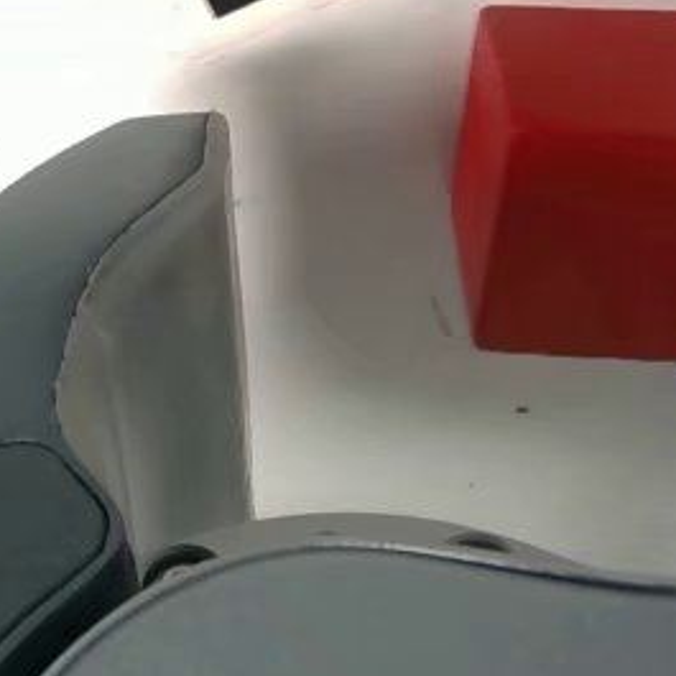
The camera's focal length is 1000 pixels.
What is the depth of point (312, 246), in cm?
19.4
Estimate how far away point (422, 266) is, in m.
0.194
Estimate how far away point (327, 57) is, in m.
0.170
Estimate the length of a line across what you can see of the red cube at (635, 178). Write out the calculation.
Physical size ≈ 5.4 cm
Opposite edges: (626, 357), (645, 11)
Apparent size = √((645 - 626)² + (357 - 11)²) = 347 px
